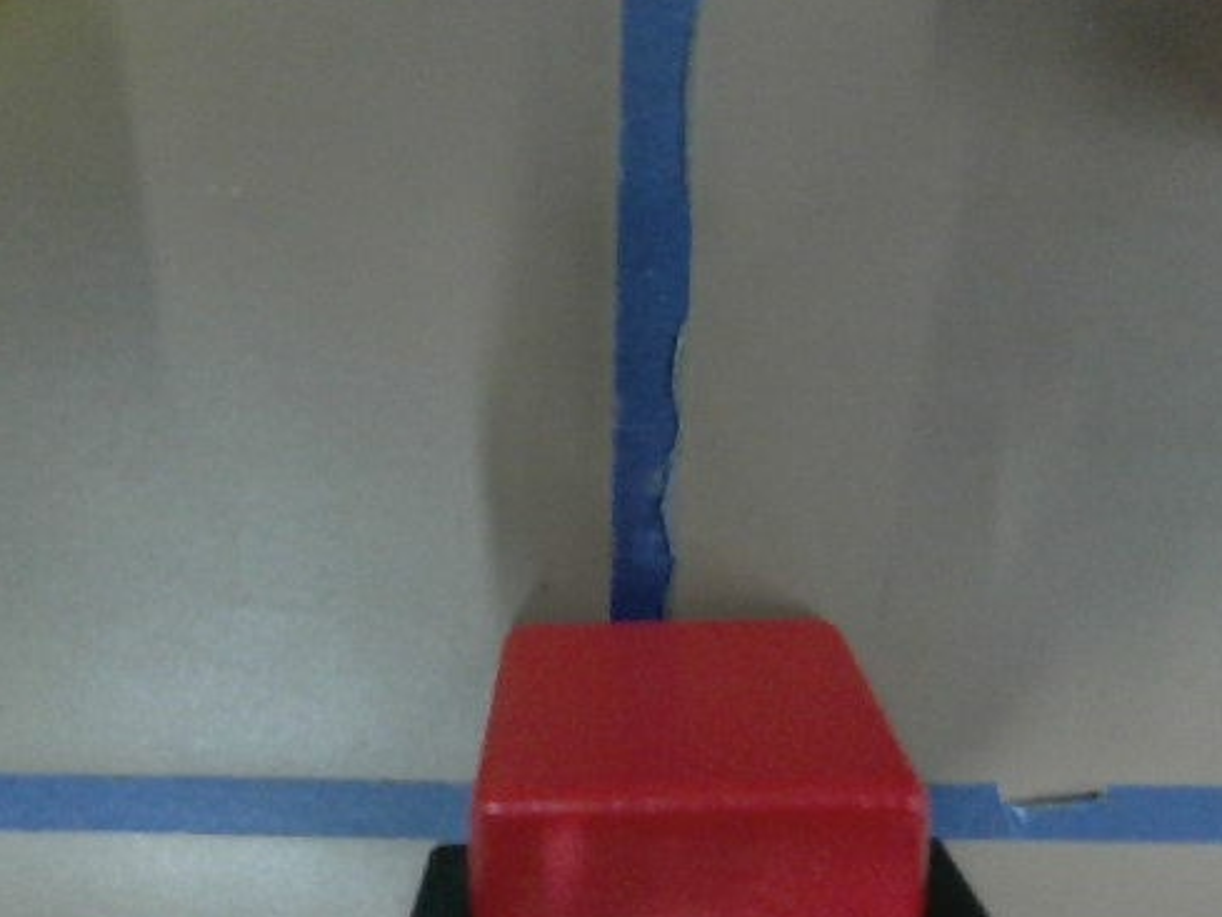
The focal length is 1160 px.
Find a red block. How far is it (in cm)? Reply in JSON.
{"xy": [700, 835], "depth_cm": 11.9}
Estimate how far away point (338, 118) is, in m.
0.149
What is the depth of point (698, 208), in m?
0.152
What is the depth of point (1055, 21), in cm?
14.5
